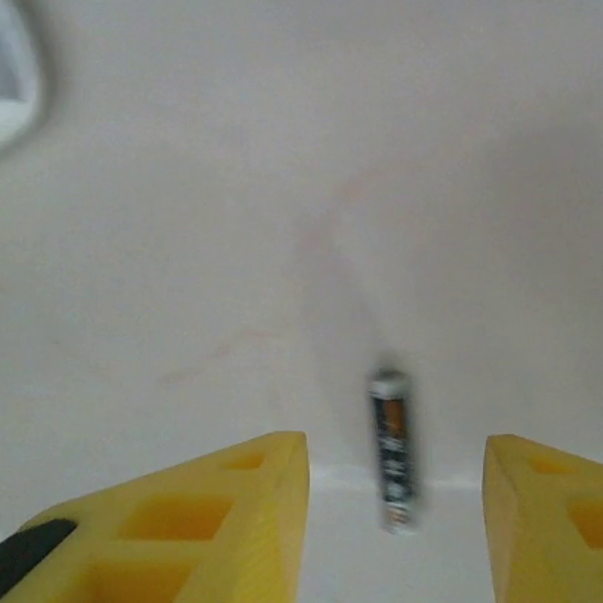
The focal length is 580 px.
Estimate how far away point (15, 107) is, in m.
0.163
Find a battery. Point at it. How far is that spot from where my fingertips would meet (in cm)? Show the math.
Where the fingertips would meet: pixel (396, 461), depth: about 9.4 cm
Battery: pixel (388, 385), depth: about 15.2 cm
Forward = object depth - fingertip depth = 15.2 - 9.4 = 5.8 cm
Right of the fingertips: about -0.1 cm
Down from the fingertips: about 0.1 cm
Total distance = sqrt(forward^2 + right^2 + down^2) = sqrt(5.8^2 + (-0.1)^2 + 0.1^2) = 5.8 cm
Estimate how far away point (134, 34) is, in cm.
15.9
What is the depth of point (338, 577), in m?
0.168
